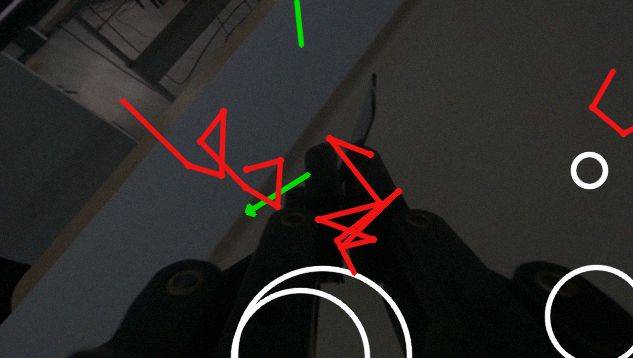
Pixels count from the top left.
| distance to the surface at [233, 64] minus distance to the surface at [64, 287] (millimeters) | 70 |
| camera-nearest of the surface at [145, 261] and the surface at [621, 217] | surface at [621, 217] |
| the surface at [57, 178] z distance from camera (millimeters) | 1464 |
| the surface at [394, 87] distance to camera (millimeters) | 248 |
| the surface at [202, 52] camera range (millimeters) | 2254 |
